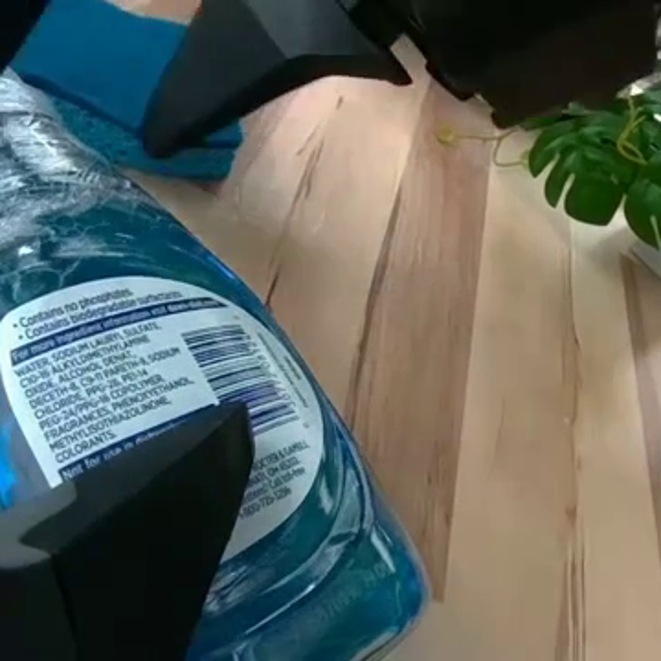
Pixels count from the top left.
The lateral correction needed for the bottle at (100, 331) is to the left.
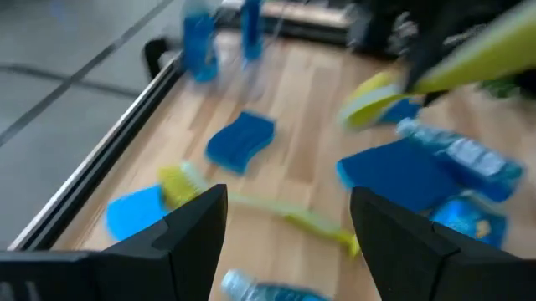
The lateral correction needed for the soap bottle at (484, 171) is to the right.
